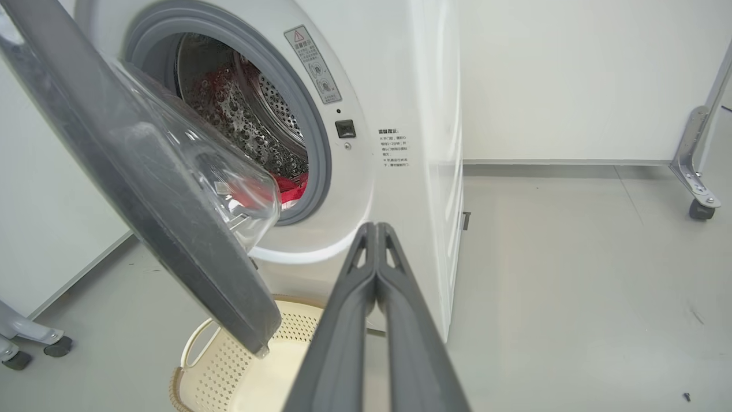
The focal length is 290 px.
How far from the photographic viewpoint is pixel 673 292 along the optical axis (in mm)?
529

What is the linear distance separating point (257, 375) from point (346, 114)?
55.4 centimetres

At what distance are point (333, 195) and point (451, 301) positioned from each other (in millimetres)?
342

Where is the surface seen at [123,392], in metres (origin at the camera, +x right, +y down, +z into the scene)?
(-0.556, 0.425, 0.584)

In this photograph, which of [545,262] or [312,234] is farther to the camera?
[545,262]

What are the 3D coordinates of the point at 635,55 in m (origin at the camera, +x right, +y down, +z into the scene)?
(0.682, -0.383, 0.709)

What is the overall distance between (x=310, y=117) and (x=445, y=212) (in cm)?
25.2

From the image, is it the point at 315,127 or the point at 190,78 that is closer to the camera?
the point at 315,127

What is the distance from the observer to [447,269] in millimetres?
489

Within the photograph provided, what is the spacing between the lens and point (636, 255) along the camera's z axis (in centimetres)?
62.4

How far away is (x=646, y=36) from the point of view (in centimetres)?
68.7

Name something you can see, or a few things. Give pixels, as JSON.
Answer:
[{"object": "wheeled metal frame leg", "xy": [687, 172]}]

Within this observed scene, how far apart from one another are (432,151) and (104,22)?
427 mm

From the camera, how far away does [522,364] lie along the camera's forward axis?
486 mm

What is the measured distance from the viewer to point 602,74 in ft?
2.450

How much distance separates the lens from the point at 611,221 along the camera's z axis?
72.6 cm

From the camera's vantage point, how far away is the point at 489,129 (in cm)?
89.6

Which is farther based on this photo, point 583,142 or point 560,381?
point 583,142
